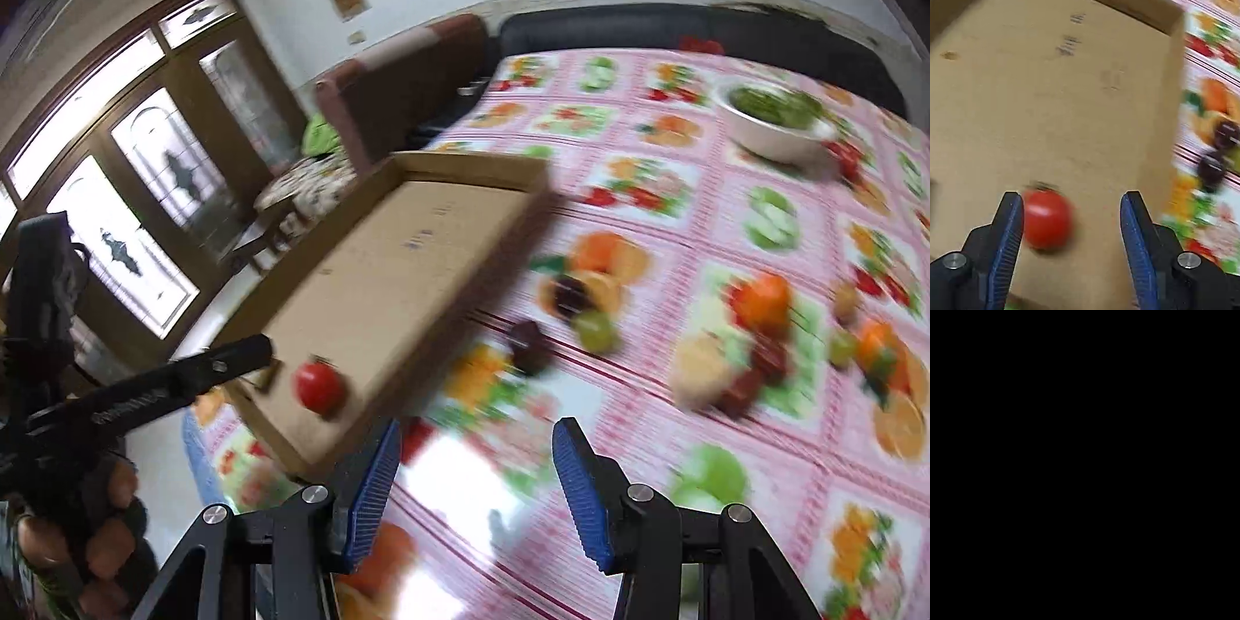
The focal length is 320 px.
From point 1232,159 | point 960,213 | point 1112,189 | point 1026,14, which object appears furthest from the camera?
point 1026,14

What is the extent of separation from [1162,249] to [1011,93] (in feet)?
0.57

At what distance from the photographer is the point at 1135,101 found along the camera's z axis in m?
0.26

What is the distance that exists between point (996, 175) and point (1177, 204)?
0.425 feet

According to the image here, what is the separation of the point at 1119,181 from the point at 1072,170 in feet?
0.11

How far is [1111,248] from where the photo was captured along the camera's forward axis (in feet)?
0.64

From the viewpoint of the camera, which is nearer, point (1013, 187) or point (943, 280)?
point (943, 280)

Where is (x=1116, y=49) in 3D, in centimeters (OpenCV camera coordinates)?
(3.0, -9.7, 28.0)

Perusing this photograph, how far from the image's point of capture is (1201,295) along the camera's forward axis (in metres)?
0.07

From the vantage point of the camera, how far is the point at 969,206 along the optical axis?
0.18 meters

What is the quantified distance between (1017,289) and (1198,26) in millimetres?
344

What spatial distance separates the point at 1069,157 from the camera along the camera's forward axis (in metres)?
0.21

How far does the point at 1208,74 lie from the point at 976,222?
265 mm

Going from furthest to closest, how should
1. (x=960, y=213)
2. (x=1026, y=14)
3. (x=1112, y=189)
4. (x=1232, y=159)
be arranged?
(x=1026, y=14)
(x=1232, y=159)
(x=1112, y=189)
(x=960, y=213)

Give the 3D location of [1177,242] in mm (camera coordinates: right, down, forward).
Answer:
(29, 28, 93)

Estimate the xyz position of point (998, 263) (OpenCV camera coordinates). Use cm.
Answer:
(-2.4, 3.1, 8.3)

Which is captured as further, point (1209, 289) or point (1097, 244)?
point (1097, 244)

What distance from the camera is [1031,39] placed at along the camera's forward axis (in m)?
0.26

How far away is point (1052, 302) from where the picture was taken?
0.17 m

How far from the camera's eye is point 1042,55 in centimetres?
25.1

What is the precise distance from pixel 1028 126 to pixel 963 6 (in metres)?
0.14

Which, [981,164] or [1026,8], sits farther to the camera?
[1026,8]

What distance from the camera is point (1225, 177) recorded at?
0.23 meters
